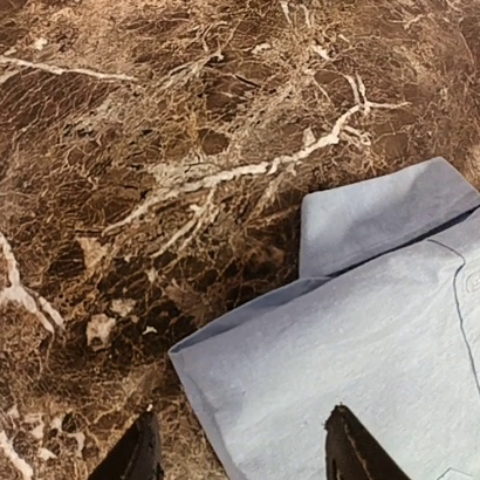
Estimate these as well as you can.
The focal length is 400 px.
Query: Which direction, right or left, would you tug the fabric seen at (437, 315) to get it nearer the middle of the image?
(A) left
(B) right
Result: A
Query: Measuring the button seen at (478, 278)'s sideways offset from the gripper along the camera's left-to-right axis, is it positive or negative?
(A) negative
(B) positive
Result: B
